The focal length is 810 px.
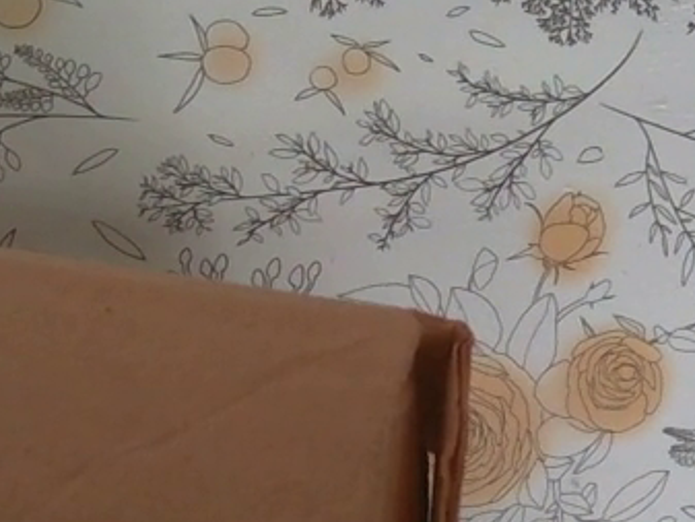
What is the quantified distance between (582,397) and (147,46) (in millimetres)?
134

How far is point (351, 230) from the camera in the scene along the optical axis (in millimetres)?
194

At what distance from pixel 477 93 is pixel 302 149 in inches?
1.80

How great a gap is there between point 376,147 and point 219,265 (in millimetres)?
47

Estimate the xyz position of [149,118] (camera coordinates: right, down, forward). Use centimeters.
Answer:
(-4.5, -3.2, 18.9)

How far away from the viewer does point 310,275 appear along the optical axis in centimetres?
19.1

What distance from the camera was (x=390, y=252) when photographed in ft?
0.638

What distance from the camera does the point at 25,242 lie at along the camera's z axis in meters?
0.184

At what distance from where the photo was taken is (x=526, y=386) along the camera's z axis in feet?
0.646

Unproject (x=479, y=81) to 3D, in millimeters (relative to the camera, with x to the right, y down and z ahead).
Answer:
(33, -44, 200)

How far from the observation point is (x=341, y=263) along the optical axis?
19.3cm

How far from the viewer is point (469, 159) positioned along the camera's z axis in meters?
0.198

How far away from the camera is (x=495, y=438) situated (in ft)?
0.641

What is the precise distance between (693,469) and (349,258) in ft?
0.345

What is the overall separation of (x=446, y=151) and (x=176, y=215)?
0.066 meters

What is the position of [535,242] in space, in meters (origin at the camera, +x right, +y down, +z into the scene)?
(0.047, -0.005, 0.199)

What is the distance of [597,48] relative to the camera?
0.204m

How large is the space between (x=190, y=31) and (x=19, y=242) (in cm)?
6.2
